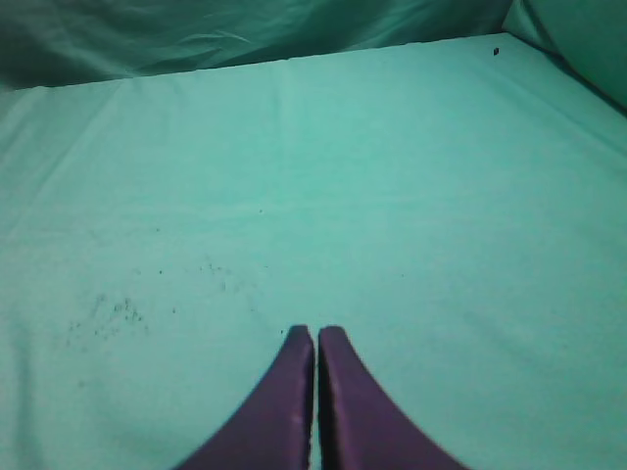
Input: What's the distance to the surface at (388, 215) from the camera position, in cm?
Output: approximately 36.5 centimetres
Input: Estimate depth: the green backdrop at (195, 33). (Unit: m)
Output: approximately 0.679 metres
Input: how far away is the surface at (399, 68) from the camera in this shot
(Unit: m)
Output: approximately 0.585 metres
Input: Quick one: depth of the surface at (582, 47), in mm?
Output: approximately 488 millimetres
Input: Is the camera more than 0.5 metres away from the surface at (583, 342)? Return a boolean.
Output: false
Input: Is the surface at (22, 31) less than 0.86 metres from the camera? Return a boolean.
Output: true
